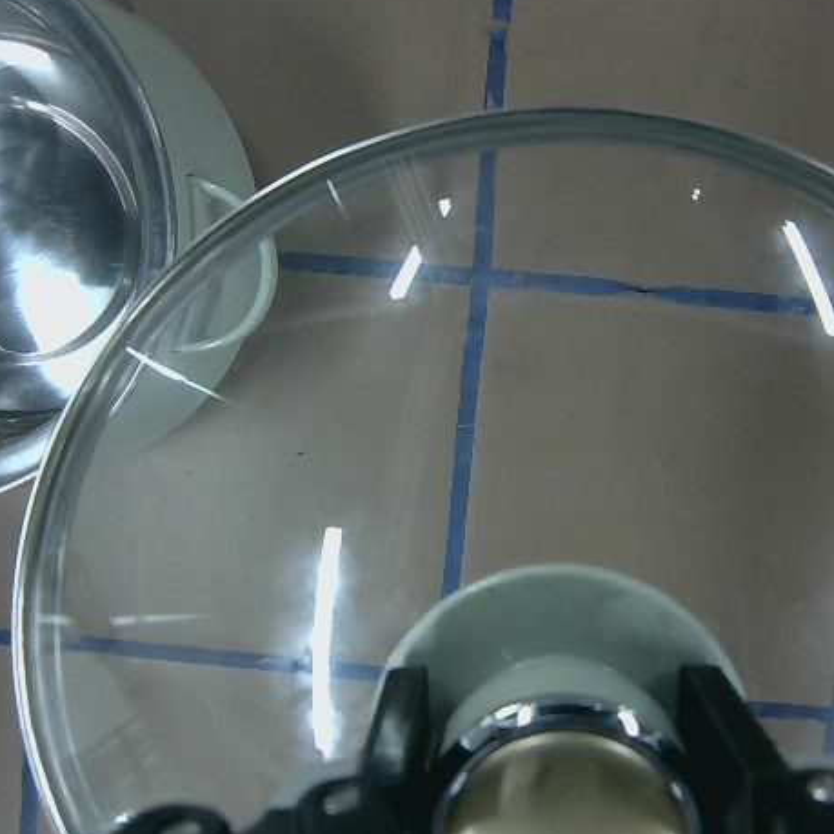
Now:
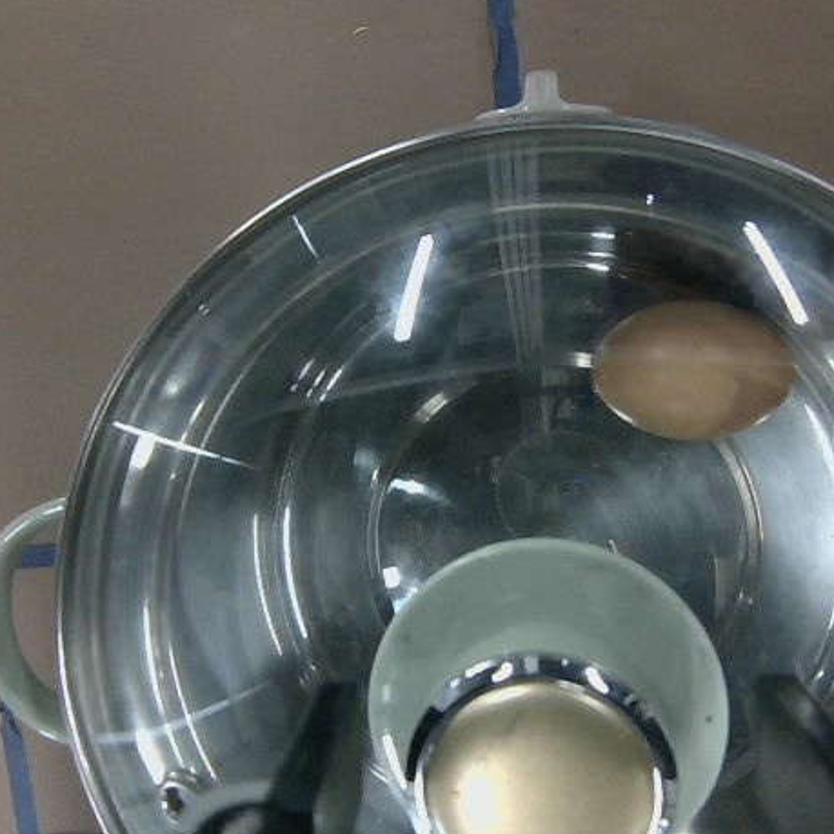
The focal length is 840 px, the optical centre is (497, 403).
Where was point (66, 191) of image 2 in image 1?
out of view
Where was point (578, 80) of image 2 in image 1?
out of view
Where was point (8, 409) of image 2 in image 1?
out of view
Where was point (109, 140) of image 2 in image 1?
out of view
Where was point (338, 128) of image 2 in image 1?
out of view
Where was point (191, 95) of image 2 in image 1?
out of view
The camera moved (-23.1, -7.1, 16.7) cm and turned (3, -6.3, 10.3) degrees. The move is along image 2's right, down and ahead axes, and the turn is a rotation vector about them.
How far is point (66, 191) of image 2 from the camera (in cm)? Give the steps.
Same point in image 1: out of view, so can't triangulate
Depth ~ 33.7 cm
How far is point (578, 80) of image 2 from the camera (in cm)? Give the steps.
Same point in image 1: out of view, so can't triangulate
Depth ~ 31.2 cm
